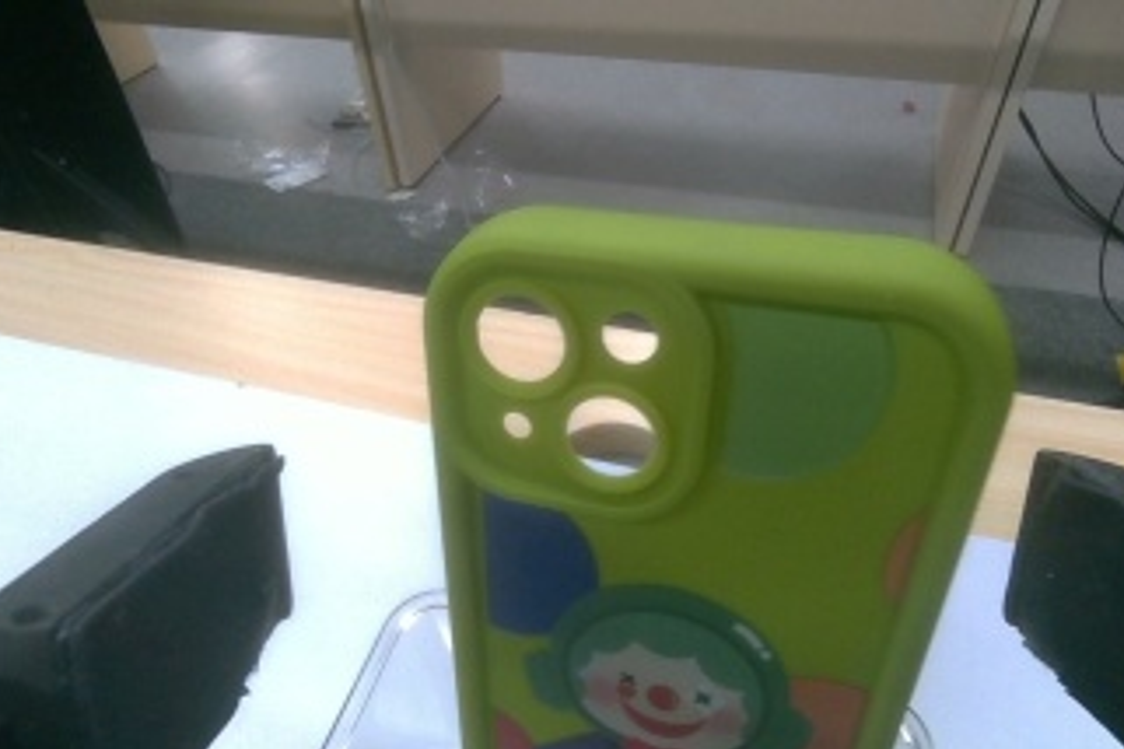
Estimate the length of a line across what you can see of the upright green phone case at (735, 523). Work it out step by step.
Physical span ≈ 7.6 cm
Edge pixels: (442, 523), (968, 523)
Span in the image = 968 − 442 = 526 px
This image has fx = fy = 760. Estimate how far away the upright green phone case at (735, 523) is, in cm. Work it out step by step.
Distance = focal length × physical span / span in the image = 760 × 7.6 / 526 = 11.0 cm
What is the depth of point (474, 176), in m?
1.776
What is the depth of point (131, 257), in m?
0.427
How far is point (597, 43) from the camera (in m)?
1.453
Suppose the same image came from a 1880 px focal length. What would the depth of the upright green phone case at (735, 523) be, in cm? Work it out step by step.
Distance = focal length × physical span / span in the image = 1880 × 7.6 / 526 = 27.2 cm
